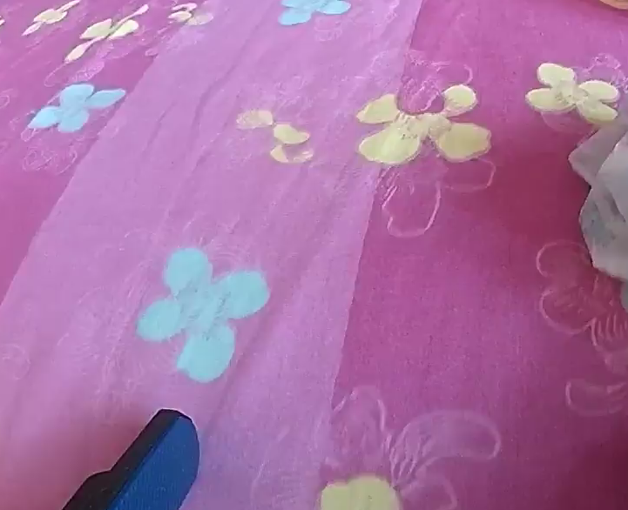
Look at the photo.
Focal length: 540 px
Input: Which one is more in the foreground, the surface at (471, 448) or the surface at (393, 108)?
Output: surface at (471, 448)
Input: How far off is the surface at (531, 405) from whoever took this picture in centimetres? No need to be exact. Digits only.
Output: 11
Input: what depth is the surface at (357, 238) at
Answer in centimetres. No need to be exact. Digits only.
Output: 15
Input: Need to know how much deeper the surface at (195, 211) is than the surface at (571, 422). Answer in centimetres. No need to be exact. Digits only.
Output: 6
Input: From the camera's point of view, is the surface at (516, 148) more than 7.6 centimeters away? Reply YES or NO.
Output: YES
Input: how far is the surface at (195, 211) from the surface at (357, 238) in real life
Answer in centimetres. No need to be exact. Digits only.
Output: 5
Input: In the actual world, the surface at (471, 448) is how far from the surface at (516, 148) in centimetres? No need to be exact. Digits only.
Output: 10
